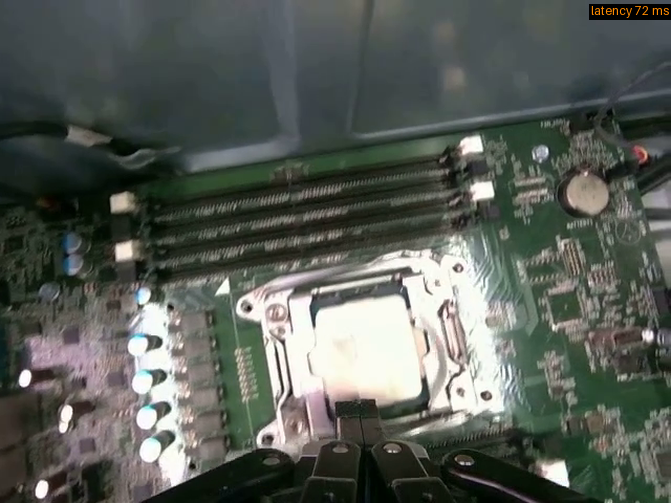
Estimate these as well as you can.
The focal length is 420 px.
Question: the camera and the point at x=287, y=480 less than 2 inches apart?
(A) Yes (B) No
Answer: B

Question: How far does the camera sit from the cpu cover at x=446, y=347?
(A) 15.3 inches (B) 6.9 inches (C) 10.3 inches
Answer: B

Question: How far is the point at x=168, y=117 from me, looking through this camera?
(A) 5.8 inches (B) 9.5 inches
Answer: A

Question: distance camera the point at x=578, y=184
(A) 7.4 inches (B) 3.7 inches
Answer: A

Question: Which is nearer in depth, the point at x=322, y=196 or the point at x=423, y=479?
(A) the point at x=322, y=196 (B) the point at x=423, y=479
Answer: B

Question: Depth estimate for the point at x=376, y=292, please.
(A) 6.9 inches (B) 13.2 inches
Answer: A

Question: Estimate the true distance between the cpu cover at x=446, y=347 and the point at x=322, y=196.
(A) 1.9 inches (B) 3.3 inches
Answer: B

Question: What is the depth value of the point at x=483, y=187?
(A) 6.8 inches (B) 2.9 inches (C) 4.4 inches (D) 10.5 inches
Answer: A

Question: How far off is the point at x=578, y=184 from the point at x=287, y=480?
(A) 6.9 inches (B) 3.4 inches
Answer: A

